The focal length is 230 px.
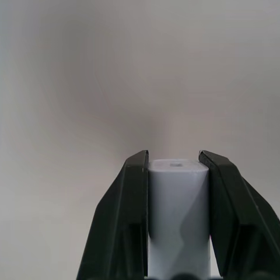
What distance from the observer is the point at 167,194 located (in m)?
0.075

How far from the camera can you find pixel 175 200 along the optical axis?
0.244 ft

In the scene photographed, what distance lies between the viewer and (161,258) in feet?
0.248

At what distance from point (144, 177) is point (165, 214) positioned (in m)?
0.014

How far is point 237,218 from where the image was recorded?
0.059 metres

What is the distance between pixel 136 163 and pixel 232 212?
0.035 m

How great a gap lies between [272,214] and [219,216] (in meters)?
0.014

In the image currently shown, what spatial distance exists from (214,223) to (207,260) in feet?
0.059

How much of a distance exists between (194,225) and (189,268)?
1.5 centimetres

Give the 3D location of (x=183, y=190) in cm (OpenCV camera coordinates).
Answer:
(1.4, 1.6, 7.4)

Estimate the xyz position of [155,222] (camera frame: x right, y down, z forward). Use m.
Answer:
(0.005, 0.027, 0.076)

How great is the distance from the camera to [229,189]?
0.065m

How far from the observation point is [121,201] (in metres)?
0.064

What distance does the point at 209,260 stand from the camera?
8.1 centimetres

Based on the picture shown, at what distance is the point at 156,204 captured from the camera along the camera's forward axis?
7.6cm

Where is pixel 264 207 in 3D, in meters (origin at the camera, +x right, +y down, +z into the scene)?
(0.035, 0.019, 0.063)

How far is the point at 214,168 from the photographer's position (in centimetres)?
7.5

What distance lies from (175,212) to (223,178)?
0.063ft
